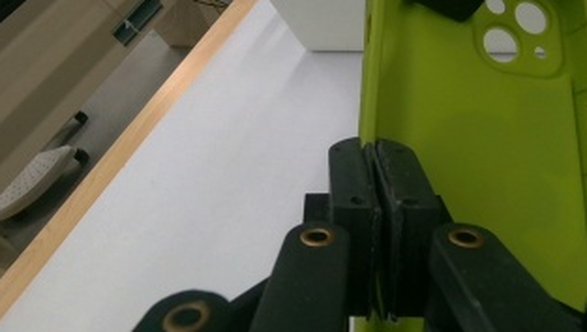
<question>Which is nearer in depth, the spot at pixel (x=469, y=81) or the spot at pixel (x=479, y=248)?</question>
<answer>spot at pixel (x=479, y=248)</answer>
<question>Please tell me the depth of the spot at pixel (x=44, y=19) as seen from the camera. (Unit: m)</question>
<answer>1.266</answer>
<question>what is distance of the spot at pixel (x=359, y=239) to the camera
(Unit: m)</question>
<answer>0.076</answer>
<question>The spot at pixel (x=586, y=280) — depth (m)?</question>
<answer>0.096</answer>
